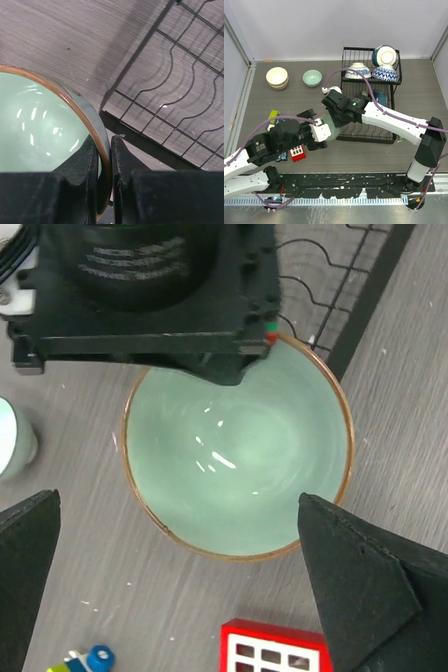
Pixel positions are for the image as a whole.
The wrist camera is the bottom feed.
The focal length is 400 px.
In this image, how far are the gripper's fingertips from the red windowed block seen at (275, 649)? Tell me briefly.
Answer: Straight-line range from the fingertips to the red windowed block seen at (275, 649): 9.0 in.
